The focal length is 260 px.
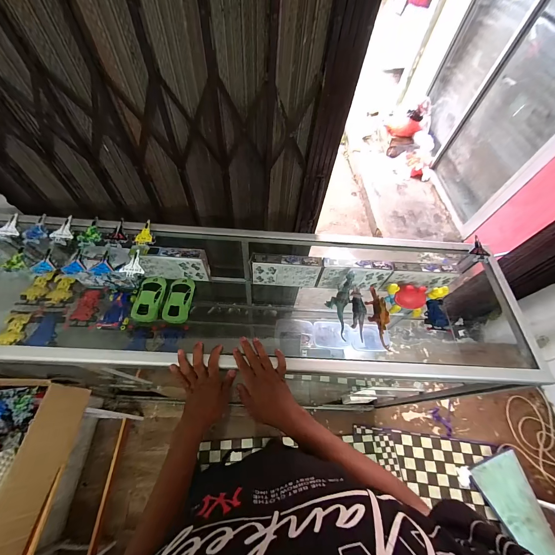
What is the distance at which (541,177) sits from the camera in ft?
5.837

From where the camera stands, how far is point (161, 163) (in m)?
0.841

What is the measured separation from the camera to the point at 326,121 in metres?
0.671

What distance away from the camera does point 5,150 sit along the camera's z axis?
75.9cm

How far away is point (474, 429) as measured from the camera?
1.525m

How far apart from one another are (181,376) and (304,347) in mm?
814

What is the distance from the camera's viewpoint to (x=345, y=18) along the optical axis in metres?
0.511

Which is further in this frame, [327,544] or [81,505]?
[81,505]

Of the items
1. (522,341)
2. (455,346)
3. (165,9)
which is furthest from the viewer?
(455,346)

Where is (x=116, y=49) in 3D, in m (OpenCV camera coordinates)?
(-0.384, -0.544, 0.608)

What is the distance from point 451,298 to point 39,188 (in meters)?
2.554

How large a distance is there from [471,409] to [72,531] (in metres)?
2.214

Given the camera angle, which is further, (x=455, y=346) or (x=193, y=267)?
(x=455, y=346)

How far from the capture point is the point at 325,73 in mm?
589

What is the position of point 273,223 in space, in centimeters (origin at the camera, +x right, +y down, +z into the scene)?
(-1.8, -24.4, 116.3)

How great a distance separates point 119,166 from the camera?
85.1 centimetres

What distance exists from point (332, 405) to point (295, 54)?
157.2 centimetres

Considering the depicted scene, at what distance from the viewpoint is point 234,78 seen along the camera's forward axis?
66.3 centimetres

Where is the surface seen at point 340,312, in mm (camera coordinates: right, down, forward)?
(213, 117, 860)

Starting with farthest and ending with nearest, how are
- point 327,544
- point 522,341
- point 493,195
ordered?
point 493,195 > point 522,341 > point 327,544

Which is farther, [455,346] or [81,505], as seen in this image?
[455,346]

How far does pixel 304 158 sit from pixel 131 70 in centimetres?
50.1

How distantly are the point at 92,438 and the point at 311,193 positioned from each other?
1.623 metres
